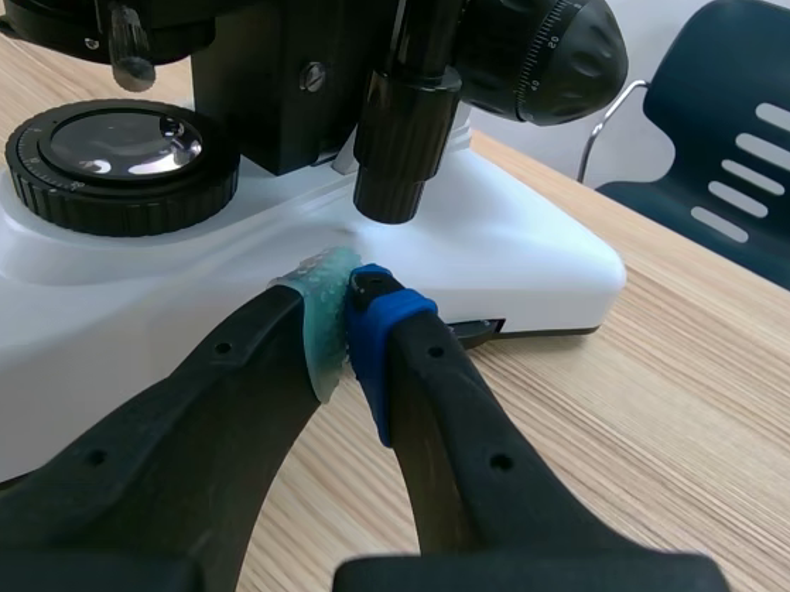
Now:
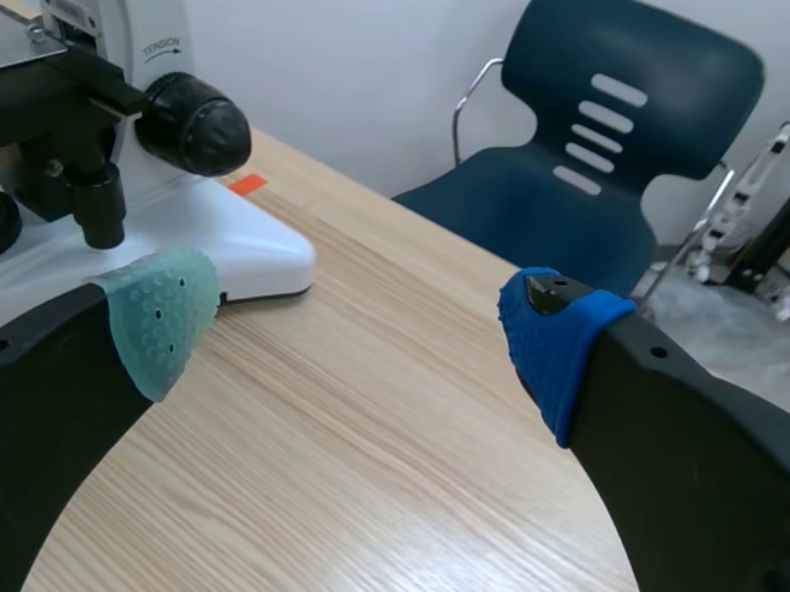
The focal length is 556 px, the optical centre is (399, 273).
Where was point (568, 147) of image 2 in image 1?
[712, 186]
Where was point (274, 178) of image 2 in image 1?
hidden
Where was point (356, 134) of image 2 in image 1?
hidden
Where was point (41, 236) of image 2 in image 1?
[268, 197]
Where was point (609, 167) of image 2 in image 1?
[762, 212]
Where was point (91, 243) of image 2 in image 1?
[364, 210]
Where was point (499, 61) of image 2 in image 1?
[644, 83]
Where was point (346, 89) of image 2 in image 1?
hidden
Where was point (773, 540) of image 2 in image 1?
on the gripper
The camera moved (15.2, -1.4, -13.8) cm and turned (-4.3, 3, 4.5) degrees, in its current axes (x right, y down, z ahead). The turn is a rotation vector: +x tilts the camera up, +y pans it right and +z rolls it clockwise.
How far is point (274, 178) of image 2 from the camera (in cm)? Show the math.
In image 1: hidden, so can't triangulate
Depth ≈ 52.3 cm
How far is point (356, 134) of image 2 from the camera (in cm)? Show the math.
In image 1: hidden, so can't triangulate
Depth ≈ 128.9 cm
